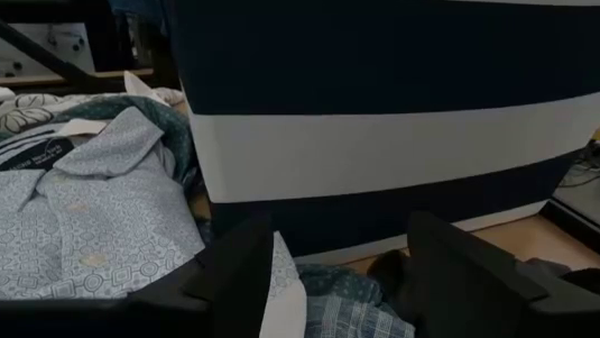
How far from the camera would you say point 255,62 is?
0.571 ft

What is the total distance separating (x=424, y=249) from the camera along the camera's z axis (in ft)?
0.309

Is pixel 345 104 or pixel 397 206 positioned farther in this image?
pixel 397 206

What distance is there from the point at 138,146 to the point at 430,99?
297 millimetres

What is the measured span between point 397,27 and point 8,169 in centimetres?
34.7

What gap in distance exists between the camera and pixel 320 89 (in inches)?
7.66

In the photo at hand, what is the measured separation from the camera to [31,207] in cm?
27.1

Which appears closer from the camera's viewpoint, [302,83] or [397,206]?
[302,83]

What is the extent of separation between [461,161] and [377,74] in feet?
0.380

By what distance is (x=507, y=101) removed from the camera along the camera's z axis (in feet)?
0.800

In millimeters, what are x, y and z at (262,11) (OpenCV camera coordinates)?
(-16, -70, 161)

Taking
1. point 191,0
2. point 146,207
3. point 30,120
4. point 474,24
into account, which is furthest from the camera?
point 30,120

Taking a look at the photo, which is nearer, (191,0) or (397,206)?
(191,0)

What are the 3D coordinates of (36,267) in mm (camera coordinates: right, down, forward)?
(-147, 55, 203)

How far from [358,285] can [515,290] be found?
21.4 cm

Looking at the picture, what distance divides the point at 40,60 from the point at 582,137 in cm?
77.5

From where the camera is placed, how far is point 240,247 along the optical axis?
0.080 m

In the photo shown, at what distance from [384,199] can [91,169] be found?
0.859 feet

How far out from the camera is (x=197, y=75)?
0.170m

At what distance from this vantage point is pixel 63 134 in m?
0.367

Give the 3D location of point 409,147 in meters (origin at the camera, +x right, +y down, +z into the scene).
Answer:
(0.075, -0.014, 0.244)

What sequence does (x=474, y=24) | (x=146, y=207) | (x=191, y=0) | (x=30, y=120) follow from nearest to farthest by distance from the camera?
(x=191, y=0) < (x=474, y=24) < (x=146, y=207) < (x=30, y=120)

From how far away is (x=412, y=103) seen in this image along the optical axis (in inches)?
8.68
